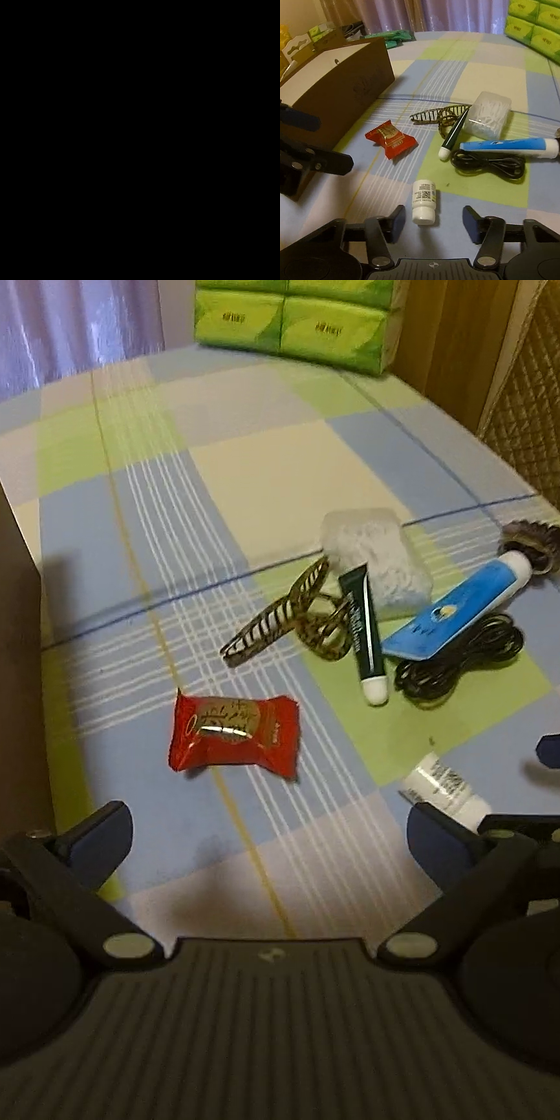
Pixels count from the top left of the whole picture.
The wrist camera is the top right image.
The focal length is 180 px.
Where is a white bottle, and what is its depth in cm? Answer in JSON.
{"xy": [424, 203], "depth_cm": 18.8}
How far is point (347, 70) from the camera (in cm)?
25.1
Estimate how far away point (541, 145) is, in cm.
20.7
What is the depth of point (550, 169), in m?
0.212
